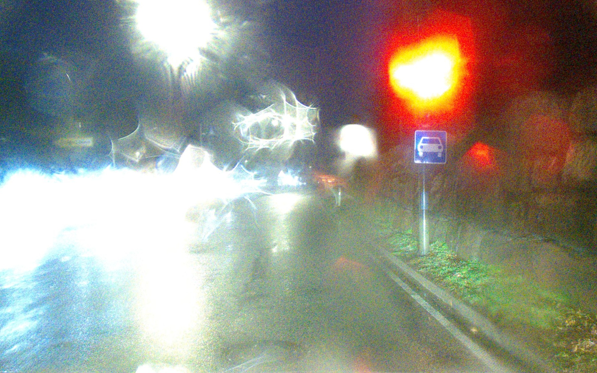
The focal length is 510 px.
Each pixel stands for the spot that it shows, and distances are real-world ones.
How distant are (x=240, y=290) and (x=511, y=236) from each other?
3989 mm

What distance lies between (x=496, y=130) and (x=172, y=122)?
19947 millimetres

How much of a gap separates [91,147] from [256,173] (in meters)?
51.8

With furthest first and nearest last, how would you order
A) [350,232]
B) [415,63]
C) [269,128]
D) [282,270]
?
[269,128]
[350,232]
[415,63]
[282,270]

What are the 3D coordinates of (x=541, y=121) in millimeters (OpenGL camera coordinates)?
(3157, 802, -6570)

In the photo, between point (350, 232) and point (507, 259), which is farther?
point (350, 232)

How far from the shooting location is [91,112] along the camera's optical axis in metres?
18.8

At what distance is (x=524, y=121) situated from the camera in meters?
7.08

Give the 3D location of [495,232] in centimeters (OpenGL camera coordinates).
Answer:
(303, -68, -781)

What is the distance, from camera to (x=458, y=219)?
947 cm

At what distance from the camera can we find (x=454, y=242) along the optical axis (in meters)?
9.41

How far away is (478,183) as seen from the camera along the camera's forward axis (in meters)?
9.38

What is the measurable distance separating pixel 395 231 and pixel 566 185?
800 cm

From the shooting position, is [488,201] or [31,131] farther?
[31,131]

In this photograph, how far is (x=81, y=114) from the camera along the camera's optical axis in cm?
1868

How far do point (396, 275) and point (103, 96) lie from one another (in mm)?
14380

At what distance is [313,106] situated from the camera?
24587 mm

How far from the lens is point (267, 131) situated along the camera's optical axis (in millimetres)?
70303

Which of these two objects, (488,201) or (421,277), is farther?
(488,201)

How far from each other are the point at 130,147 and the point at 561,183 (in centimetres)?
1635

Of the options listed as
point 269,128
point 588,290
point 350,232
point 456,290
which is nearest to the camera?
point 588,290

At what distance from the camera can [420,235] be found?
38.6 ft

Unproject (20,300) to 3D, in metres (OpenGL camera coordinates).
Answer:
(-3.55, -1.39, -6.55)
